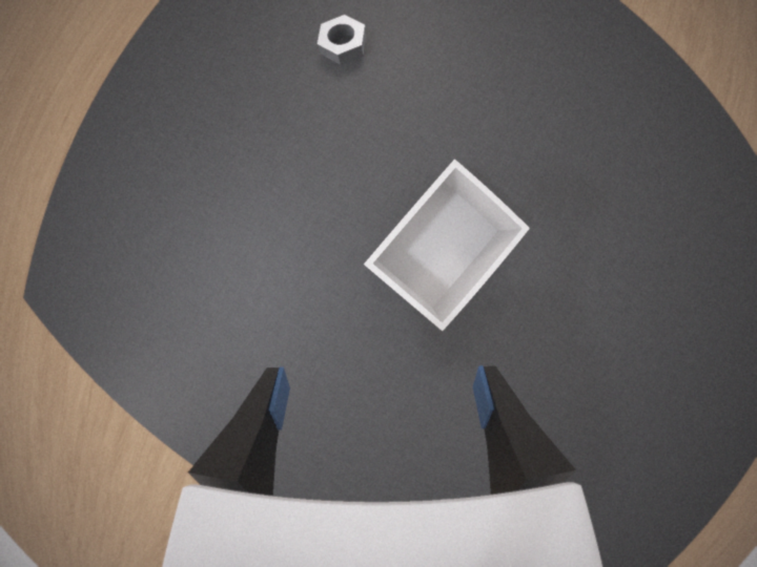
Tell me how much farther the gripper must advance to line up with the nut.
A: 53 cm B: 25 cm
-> B: 25 cm
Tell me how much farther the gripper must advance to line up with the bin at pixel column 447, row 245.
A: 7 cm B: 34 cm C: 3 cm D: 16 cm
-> D: 16 cm
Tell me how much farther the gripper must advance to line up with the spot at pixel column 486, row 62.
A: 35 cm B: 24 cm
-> B: 24 cm
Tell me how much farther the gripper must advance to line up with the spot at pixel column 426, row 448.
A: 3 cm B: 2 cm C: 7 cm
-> C: 7 cm
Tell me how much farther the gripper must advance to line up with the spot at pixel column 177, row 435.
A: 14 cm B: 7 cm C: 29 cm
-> B: 7 cm
